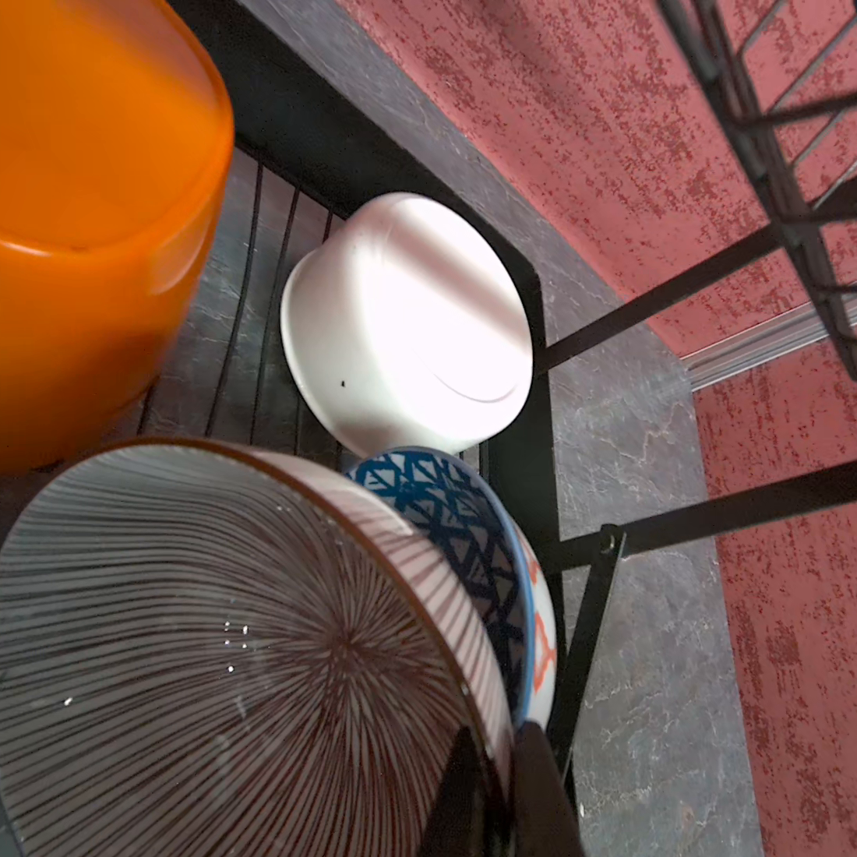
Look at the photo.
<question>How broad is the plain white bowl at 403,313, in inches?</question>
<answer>Close to 4.2 inches.</answer>
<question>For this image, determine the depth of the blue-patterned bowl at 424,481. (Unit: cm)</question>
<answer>Maybe 18.0 centimeters.</answer>
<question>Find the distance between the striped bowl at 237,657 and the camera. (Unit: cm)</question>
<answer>13.6 centimeters, roughly.</answer>
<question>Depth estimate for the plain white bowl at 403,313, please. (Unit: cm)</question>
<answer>About 19.2 centimeters.</answer>
